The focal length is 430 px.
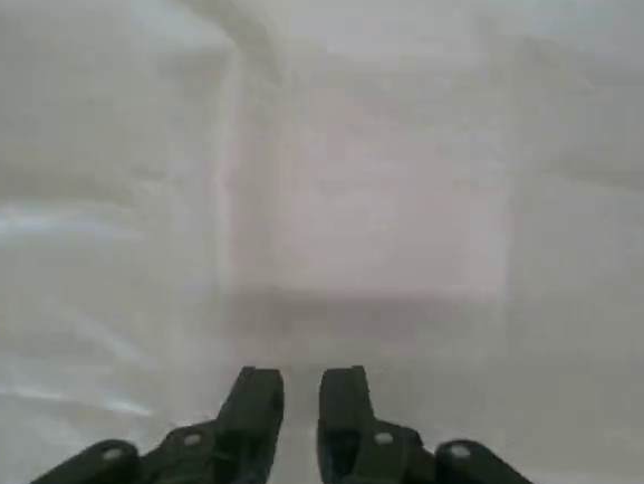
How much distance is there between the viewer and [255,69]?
320 millimetres

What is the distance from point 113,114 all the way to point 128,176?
0.155 feet

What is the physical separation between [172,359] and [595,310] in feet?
1.040

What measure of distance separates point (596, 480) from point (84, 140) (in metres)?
0.461

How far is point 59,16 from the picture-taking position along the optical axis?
327 mm

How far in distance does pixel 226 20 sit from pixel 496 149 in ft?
0.718

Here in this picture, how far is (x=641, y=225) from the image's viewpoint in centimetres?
30.8

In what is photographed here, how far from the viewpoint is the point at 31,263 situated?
330 millimetres

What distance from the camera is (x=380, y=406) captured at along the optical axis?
0.318m

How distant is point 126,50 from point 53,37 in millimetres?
57

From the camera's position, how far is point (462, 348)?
0.315 metres

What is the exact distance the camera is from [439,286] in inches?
12.42

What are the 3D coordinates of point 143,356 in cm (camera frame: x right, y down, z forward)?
(-13.5, 8.7, 32.6)

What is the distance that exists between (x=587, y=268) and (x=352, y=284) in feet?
0.568

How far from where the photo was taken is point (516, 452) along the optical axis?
31.4 centimetres

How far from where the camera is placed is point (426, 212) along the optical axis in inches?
12.41

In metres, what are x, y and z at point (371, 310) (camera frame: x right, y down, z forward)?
(0.036, 0.051, 0.318)

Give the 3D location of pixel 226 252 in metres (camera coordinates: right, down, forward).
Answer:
(-0.071, 0.008, 0.323)
